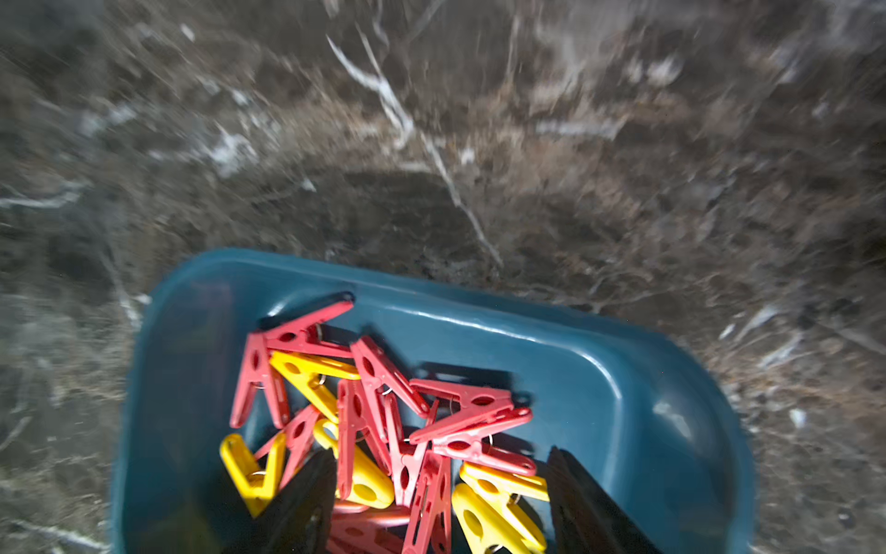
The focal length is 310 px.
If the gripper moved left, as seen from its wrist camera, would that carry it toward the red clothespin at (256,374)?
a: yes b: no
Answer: a
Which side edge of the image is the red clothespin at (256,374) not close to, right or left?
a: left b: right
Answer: b
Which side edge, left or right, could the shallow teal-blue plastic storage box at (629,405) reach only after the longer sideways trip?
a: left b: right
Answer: a
